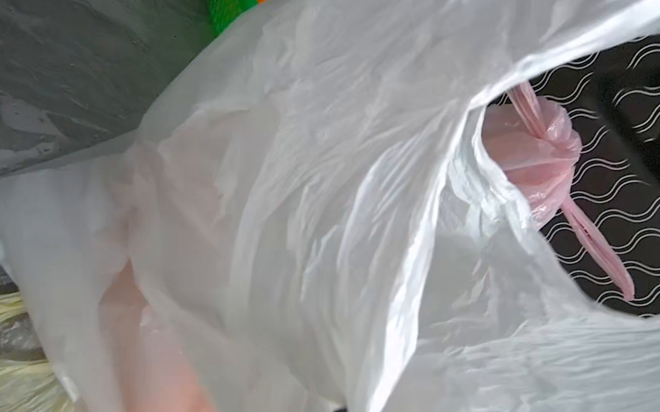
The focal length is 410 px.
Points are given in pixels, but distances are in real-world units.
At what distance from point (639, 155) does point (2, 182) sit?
1.195 feet

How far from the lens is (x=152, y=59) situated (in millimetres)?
355

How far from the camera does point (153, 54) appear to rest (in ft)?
1.174

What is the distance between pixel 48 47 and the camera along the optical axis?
305 millimetres

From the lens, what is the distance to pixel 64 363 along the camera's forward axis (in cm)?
25.1

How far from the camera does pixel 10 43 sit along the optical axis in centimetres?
29.0

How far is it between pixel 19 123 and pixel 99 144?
0.148 ft

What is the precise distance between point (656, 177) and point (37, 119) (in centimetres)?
37.7

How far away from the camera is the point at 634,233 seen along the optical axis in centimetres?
61.9

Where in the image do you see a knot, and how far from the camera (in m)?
(545, 147), 0.520 m

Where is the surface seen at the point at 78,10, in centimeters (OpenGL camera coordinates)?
(-18.8, 13.9, -32.7)

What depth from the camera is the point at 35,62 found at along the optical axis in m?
0.298

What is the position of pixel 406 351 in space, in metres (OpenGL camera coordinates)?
(0.016, -0.028, -0.082)

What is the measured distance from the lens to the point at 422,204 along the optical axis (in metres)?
0.089
